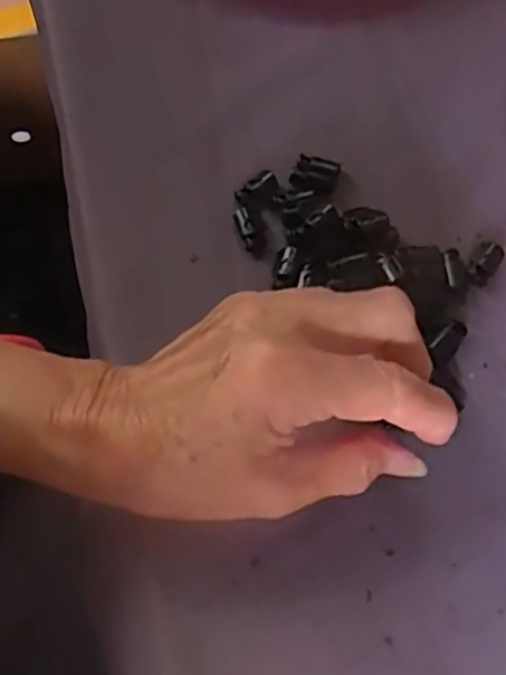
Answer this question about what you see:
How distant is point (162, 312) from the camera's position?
0.328m

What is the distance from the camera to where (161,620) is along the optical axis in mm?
277

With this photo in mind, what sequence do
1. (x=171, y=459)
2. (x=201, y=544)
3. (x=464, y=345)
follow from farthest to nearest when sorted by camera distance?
(x=464, y=345), (x=201, y=544), (x=171, y=459)

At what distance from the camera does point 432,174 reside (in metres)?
0.341

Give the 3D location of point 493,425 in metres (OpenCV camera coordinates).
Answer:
(0.101, 0.036, 0.301)

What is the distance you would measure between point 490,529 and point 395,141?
0.609 ft

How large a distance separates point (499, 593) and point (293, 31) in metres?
0.285

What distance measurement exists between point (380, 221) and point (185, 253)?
9.1 centimetres

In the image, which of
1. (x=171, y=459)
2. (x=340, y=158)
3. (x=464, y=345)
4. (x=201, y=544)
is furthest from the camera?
(x=340, y=158)

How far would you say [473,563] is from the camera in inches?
11.13

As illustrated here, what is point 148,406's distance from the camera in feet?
0.793

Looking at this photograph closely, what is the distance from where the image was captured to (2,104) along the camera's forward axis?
2.359 ft

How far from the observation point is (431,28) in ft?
1.223

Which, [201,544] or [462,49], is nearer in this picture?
[201,544]

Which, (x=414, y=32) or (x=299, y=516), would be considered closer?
(x=299, y=516)

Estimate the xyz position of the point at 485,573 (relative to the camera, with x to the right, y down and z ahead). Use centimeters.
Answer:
(8.9, 8.9, 28.2)

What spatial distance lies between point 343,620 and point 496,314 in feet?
0.470

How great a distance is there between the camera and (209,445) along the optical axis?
0.230m

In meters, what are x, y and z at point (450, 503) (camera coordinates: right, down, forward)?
(0.079, 0.065, 0.290)

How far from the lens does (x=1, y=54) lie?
0.653 meters

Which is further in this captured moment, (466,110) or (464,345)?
(466,110)

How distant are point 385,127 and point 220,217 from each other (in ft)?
0.335

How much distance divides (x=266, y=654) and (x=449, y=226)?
0.199m
